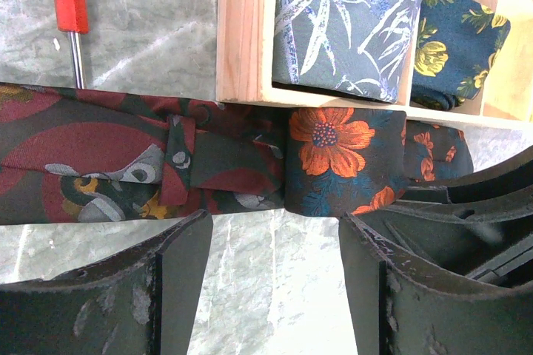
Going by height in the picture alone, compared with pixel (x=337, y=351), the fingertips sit higher.
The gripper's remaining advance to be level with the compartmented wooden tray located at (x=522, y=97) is 20.3 centimeters.
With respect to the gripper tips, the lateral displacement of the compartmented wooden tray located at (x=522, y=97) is 25.5 centimeters to the right.
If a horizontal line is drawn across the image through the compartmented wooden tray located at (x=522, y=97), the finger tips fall below it.
